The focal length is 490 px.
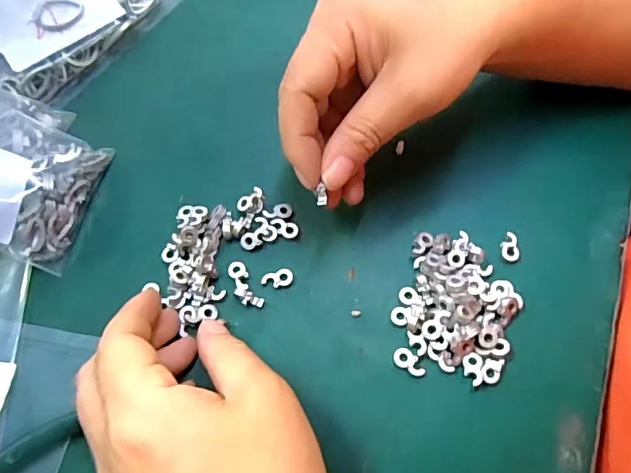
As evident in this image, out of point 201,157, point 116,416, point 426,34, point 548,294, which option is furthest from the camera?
point 201,157

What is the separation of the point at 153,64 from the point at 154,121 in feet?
0.144

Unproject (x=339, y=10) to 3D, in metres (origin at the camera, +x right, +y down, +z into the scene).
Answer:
(0.010, -0.092, 0.200)

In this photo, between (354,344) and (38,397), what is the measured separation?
14.8cm

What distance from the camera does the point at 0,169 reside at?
24.7 cm

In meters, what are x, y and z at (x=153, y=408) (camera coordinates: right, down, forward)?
(-0.053, 0.056, 0.161)

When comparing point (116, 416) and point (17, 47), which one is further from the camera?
point (17, 47)

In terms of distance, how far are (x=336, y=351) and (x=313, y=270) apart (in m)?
0.042

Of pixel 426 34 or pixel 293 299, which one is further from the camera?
pixel 293 299

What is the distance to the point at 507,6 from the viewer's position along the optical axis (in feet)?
0.716

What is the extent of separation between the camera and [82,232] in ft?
0.863

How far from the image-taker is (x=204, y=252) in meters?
0.248

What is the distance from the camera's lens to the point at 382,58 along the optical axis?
8.18 inches

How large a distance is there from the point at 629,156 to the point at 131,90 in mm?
296

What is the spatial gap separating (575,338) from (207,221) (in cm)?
19.1

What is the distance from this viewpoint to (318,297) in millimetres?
246

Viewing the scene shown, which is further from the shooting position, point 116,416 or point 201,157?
point 201,157

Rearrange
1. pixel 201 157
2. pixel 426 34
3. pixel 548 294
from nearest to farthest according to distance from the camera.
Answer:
pixel 426 34, pixel 548 294, pixel 201 157

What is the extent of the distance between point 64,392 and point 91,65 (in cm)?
19.8

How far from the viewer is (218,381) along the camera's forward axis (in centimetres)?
19.4

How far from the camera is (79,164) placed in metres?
0.267

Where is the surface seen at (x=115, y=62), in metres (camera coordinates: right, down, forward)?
(-0.127, -0.111, 0.312)

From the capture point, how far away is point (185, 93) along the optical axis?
1.006 feet
